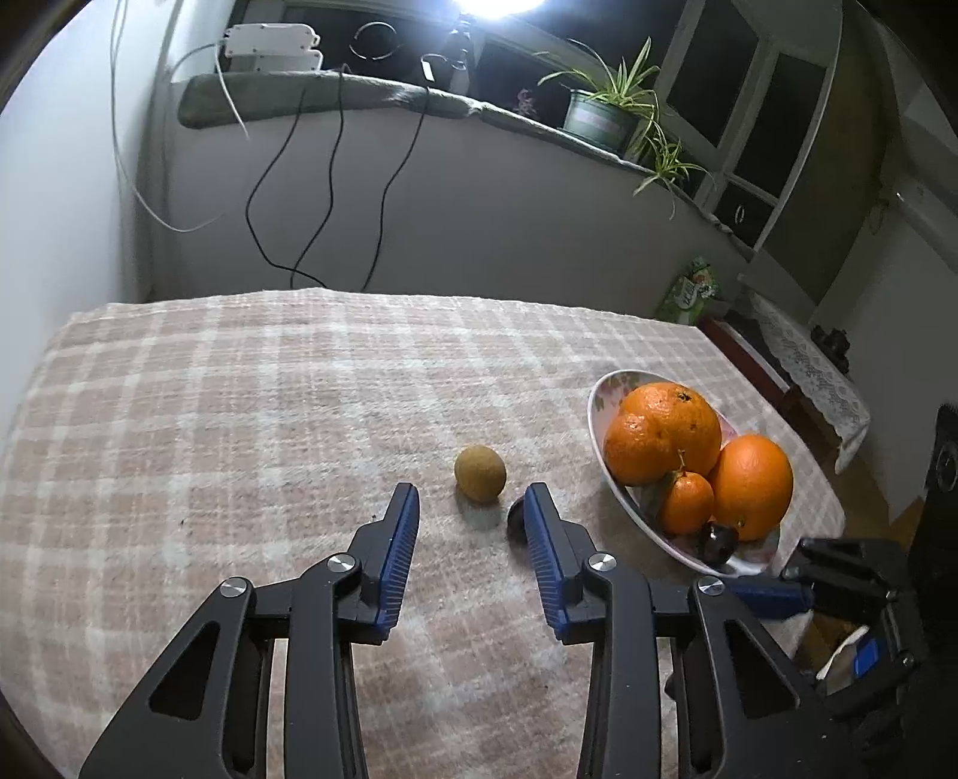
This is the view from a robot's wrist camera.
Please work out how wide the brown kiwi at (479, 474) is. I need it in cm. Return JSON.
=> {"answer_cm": 2.7}
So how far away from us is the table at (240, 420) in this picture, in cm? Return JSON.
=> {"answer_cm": 17.0}
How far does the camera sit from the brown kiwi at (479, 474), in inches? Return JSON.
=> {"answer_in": 6.9}
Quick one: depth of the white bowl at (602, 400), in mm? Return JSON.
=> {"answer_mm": 234}
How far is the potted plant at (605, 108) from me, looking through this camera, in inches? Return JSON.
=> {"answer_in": 20.5}
